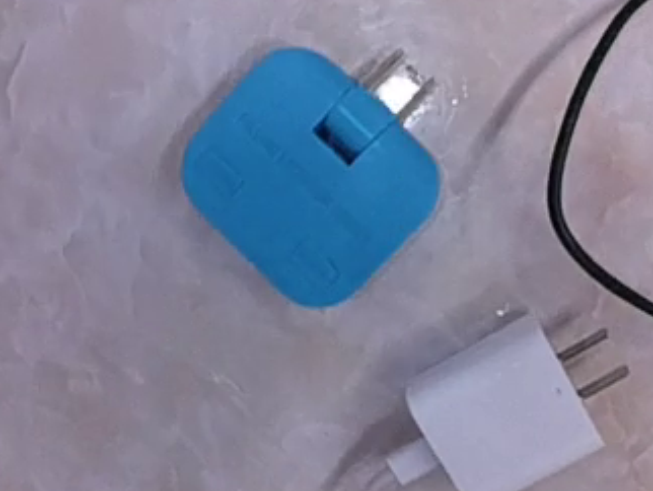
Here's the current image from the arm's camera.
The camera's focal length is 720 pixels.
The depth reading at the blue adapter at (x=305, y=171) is 7.7 inches.
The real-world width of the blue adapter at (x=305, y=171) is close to 2.9 inches.
